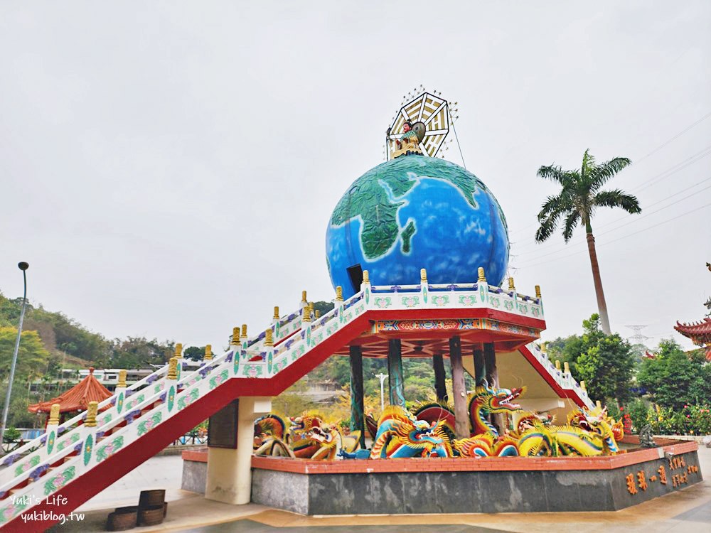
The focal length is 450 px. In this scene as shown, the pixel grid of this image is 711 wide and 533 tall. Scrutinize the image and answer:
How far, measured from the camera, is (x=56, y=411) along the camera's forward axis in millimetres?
8664

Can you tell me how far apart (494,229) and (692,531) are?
9232 millimetres

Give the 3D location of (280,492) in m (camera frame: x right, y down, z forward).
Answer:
(-1.88, 5.67, 11.34)

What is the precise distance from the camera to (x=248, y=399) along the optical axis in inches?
484

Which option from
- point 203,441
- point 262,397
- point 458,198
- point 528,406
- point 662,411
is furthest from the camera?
point 203,441

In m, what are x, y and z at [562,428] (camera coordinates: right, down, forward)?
(5.39, 4.22, 11.82)

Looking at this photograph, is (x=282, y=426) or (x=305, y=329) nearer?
(x=305, y=329)

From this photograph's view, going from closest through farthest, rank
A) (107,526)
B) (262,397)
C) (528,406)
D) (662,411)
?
(107,526) < (262,397) < (528,406) < (662,411)

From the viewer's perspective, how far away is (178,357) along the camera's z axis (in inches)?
428

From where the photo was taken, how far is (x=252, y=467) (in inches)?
489

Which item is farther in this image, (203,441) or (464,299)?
(203,441)

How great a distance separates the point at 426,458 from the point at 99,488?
7.15m

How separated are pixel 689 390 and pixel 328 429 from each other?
31.6m

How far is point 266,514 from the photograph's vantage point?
10.7 meters

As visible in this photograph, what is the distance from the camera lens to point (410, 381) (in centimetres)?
6119

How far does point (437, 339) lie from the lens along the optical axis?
15.2m

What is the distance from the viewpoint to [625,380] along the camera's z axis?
25.7 m

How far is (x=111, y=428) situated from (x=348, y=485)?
5.36m

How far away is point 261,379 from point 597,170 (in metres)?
25.4

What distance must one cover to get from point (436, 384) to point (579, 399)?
652cm

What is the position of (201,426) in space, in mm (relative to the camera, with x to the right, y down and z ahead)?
(-14478, 15080, 42625)

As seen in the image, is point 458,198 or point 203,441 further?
point 203,441

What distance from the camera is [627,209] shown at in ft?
89.4
